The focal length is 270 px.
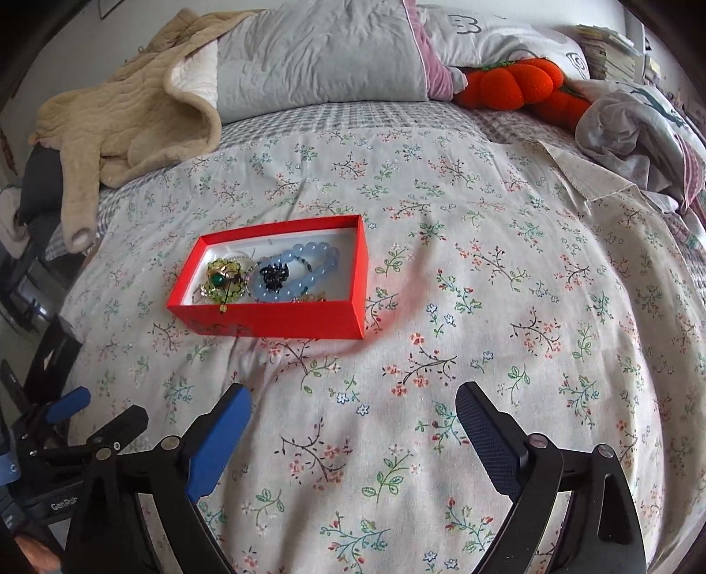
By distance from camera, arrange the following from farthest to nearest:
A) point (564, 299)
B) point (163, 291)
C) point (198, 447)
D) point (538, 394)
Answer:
point (163, 291) > point (564, 299) > point (538, 394) > point (198, 447)

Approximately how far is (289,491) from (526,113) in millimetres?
903

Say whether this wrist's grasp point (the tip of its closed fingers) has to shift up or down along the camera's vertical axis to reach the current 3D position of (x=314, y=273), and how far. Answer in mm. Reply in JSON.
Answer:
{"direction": "up", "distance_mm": 66}

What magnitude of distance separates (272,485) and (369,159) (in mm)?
436

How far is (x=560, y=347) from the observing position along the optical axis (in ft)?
0.64

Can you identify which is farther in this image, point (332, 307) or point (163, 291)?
point (163, 291)

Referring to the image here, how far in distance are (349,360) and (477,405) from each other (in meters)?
0.13

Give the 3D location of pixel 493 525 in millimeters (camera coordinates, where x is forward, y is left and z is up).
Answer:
(127, -97, -150)

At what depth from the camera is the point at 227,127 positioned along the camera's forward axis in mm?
577

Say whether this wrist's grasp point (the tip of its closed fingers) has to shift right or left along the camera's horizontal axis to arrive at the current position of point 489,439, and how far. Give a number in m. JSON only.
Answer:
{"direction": "right", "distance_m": 0.045}

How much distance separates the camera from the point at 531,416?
0.561ft

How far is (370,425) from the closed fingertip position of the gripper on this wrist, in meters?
0.08

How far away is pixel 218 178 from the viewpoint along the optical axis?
0.41 meters

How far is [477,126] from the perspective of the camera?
47.4 centimetres

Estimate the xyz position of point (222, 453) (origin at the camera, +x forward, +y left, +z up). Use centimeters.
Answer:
(7.9, 4.7, -5.0)

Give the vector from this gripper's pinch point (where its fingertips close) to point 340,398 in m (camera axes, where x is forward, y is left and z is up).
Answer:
(0.071, 0.012, -0.030)

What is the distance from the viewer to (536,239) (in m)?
0.26

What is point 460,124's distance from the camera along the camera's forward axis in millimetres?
423

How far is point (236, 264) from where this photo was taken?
24.2 centimetres

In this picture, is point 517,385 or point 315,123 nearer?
point 517,385

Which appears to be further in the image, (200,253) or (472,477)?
(200,253)

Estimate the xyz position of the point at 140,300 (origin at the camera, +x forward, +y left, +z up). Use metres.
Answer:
(0.287, 0.293, 0.015)

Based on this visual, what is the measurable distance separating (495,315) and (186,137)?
2.575 ft

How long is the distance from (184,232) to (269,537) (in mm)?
415

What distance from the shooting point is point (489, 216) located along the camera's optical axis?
28.8cm

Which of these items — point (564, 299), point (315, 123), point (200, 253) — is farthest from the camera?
point (315, 123)

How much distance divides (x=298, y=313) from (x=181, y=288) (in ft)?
0.44
